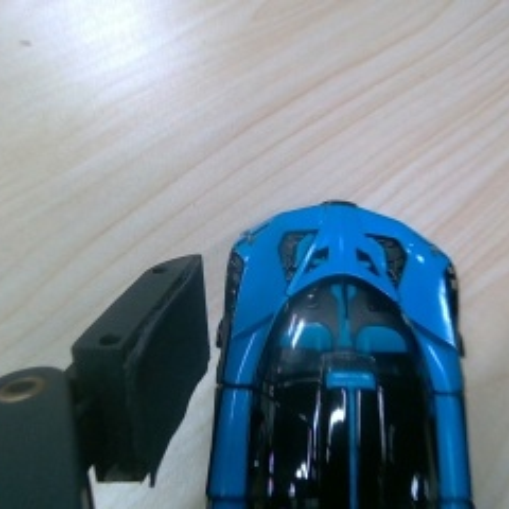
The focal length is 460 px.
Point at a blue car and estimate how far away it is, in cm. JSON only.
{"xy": [340, 420], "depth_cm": 9.0}
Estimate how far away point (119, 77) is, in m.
0.191
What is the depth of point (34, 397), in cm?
6.1
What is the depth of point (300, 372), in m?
0.095
